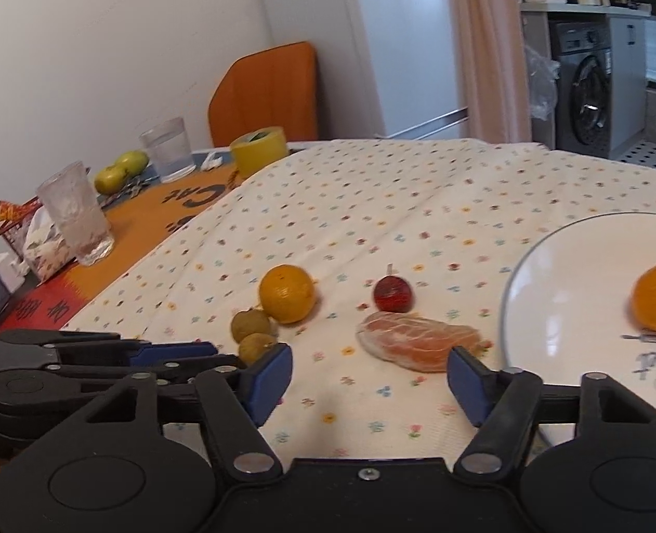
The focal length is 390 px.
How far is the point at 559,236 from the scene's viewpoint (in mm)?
206

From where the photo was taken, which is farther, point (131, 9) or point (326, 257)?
point (131, 9)

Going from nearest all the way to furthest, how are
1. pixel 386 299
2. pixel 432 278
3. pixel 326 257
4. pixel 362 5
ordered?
1. pixel 386 299
2. pixel 432 278
3. pixel 326 257
4. pixel 362 5

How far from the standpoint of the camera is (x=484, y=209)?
0.319 meters

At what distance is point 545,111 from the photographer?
1.196 m

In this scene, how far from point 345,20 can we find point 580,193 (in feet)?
2.628

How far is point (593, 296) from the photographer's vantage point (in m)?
0.193

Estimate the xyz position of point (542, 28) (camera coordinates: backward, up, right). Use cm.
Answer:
(-108.7, 90.1, 78.2)

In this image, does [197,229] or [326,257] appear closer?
[326,257]

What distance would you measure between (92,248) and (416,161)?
43.5 centimetres

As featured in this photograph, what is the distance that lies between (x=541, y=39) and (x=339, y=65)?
83.9cm

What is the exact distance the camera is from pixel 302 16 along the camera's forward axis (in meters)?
0.977

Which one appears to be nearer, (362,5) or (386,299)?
(386,299)

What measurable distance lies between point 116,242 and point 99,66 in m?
0.890

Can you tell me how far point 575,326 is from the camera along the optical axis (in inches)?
7.25

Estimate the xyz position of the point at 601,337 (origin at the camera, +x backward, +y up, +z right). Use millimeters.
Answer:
(-175, -41, 151)

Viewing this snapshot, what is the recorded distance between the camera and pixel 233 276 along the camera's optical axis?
0.333m

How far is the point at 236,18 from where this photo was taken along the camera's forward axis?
112.2 centimetres

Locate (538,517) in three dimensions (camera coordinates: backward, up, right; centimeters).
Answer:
(-4.0, -3.5, 2.8)

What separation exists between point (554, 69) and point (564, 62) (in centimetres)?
17.9

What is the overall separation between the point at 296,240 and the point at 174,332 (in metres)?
0.137

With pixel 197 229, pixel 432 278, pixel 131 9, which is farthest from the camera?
pixel 131 9

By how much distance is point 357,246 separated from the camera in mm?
320
